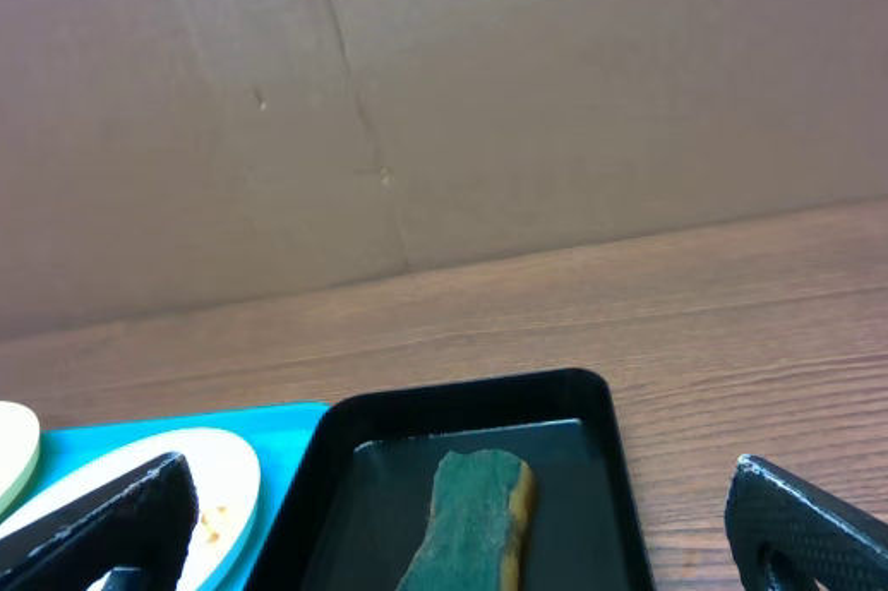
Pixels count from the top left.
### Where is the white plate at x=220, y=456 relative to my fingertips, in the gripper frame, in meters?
0.167 metres to the left, then 0.200 metres down, then 0.226 metres forward

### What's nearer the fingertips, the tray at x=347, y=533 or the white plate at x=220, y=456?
The tray

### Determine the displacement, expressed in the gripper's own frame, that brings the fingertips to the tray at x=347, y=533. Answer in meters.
0.066 metres to the left, then 0.197 metres down, then 0.160 metres forward

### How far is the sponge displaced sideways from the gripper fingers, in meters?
0.013 metres to the right

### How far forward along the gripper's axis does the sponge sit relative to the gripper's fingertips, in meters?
0.155 metres

